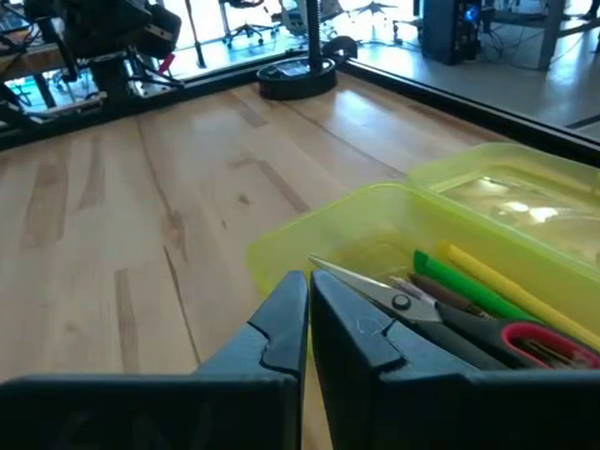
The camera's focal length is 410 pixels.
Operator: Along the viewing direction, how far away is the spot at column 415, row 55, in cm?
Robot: Roughly 376.1 centimetres
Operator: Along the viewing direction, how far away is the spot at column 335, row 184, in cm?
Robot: Roughly 39.7 centimetres
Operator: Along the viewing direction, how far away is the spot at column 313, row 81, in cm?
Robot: Roughly 60.9 centimetres
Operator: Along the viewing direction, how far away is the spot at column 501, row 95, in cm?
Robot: Roughly 275.1 centimetres
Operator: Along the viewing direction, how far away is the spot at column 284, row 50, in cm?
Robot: Roughly 77.0 centimetres
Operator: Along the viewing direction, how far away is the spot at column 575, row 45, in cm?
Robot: Roughly 333.6 centimetres
